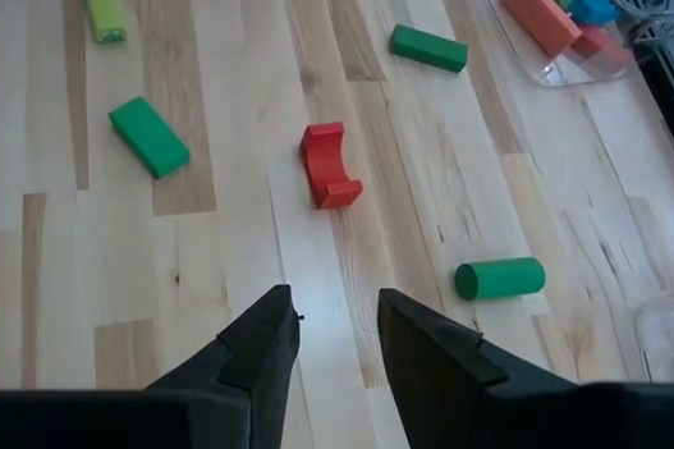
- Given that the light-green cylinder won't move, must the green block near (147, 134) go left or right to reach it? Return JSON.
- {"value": "right"}
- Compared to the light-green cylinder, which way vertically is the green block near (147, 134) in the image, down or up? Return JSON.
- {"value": "up"}
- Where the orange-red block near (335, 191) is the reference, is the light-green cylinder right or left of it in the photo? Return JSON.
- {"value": "right"}
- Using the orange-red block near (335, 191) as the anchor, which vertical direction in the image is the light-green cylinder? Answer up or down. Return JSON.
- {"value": "down"}
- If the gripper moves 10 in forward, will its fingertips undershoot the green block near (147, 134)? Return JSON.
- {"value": false}
